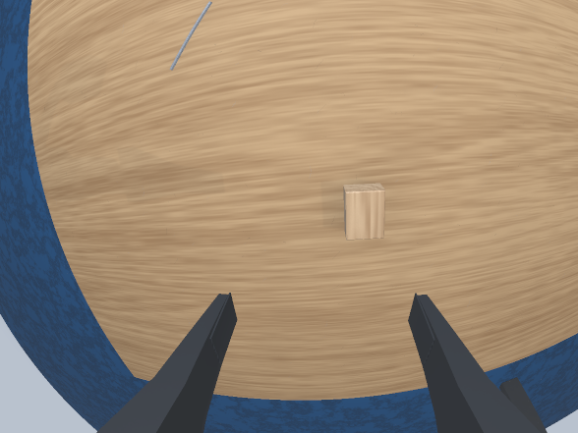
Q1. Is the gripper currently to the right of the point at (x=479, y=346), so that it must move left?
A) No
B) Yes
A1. A

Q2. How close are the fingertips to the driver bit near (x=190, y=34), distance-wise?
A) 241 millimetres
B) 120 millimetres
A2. A

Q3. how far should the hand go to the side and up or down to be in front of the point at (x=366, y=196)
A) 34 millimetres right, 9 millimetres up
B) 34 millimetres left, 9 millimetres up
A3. A

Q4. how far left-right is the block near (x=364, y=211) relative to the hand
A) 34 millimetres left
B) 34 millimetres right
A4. B

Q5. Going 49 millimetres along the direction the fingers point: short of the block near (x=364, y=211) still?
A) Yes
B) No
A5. A

